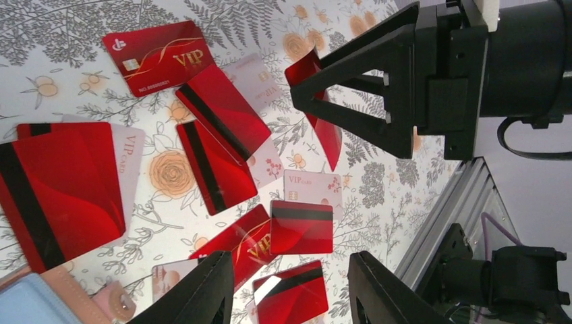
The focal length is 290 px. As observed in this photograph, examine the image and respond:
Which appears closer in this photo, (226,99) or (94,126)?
(94,126)

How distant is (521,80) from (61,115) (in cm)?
28.1

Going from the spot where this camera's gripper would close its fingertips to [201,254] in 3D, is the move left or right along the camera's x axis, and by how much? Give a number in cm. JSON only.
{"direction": "left", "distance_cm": 7.5}

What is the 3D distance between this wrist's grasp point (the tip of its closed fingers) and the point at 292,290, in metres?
0.218

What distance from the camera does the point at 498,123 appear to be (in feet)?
1.869

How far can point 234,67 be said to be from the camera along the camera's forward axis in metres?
0.299

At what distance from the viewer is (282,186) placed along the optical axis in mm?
310

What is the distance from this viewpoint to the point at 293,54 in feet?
1.161

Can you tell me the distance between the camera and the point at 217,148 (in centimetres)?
27.2

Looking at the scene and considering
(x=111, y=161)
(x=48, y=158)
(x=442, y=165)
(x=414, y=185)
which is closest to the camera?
(x=48, y=158)

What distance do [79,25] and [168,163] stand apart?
0.408ft

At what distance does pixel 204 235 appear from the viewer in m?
0.252

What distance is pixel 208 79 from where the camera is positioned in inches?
10.91

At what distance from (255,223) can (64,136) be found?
0.168 meters

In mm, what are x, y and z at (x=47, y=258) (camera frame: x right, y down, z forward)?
(-155, 63, 187)

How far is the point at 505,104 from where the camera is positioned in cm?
14.6

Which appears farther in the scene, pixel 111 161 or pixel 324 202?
pixel 324 202

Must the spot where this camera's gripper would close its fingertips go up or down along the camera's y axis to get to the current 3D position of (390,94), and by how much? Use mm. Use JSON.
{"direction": "up", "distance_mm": 67}

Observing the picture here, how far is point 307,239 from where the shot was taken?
1.032ft

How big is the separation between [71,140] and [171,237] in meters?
0.102

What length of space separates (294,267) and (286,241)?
0.028 m

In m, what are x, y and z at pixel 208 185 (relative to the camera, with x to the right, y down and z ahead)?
(-0.070, 0.022, 0.262)

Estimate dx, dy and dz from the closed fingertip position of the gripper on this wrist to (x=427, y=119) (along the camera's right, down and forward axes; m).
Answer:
(0.066, -0.055, 0.046)

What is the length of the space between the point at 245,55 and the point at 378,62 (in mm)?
200

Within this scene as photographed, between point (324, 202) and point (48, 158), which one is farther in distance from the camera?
point (324, 202)

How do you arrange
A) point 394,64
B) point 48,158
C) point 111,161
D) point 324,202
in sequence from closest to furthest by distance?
point 394,64
point 48,158
point 111,161
point 324,202

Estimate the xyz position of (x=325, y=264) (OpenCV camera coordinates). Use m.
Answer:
(0.043, 0.115, 0.324)
